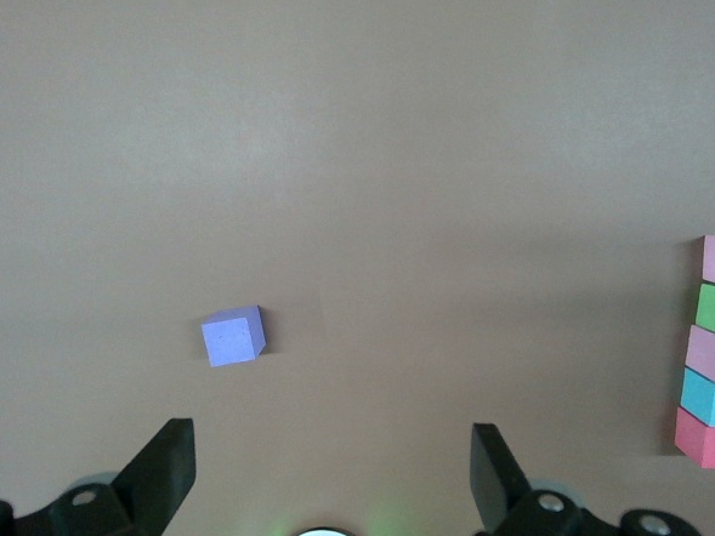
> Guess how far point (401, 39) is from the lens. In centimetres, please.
About 58.7 cm
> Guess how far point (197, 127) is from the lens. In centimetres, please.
About 62.0 cm
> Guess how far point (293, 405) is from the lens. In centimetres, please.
About 68.8 cm
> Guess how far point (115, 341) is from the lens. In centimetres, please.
About 68.1 cm
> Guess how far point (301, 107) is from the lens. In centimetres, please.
About 60.9 cm
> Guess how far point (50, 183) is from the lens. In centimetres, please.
About 64.3 cm
